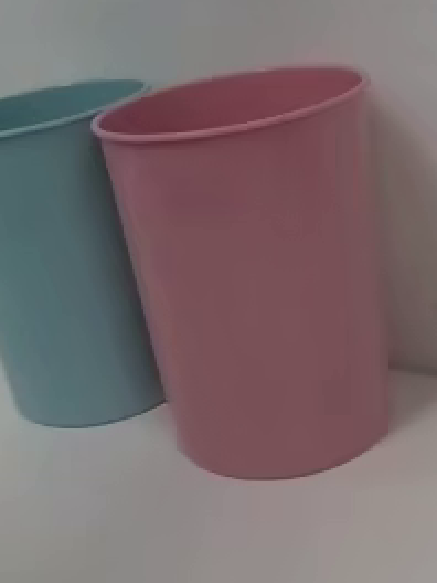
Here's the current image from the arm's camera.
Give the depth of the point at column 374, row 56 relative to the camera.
It's about 561 millimetres away.

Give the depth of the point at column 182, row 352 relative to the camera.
It's about 529 millimetres away.

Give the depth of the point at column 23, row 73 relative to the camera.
It's about 758 millimetres away.

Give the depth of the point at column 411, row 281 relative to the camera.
It's about 613 millimetres away.

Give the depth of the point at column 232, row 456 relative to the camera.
It's about 542 millimetres away.

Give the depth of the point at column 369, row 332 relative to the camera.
It's about 535 millimetres away.

